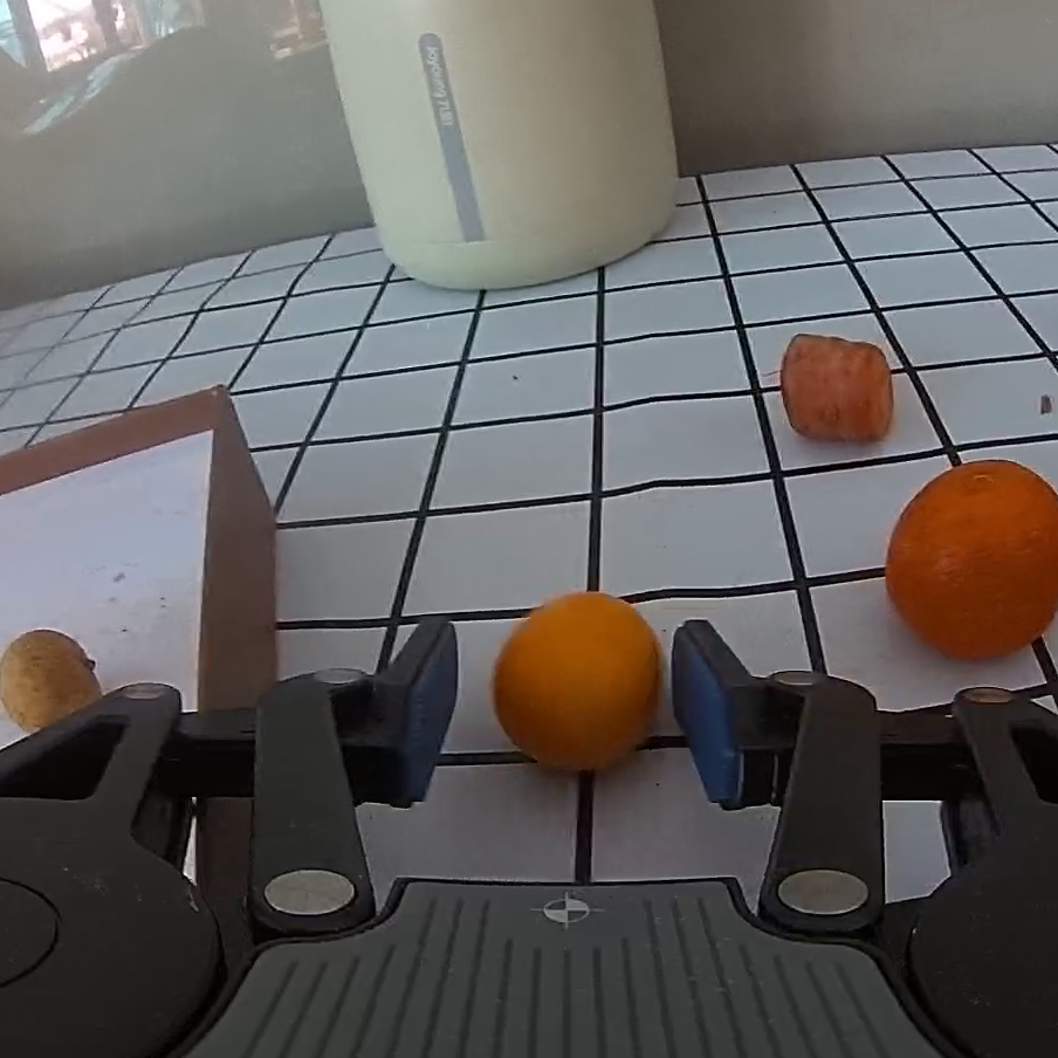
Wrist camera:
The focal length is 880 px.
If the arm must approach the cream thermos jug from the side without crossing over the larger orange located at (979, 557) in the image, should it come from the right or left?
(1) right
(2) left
2
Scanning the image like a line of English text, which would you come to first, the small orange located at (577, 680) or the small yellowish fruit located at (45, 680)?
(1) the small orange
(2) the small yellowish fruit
2
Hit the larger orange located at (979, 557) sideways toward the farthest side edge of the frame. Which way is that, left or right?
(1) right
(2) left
2
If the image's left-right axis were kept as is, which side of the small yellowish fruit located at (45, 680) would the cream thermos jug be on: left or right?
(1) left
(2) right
2
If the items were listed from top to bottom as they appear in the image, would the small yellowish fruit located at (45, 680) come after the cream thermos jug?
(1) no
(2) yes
2
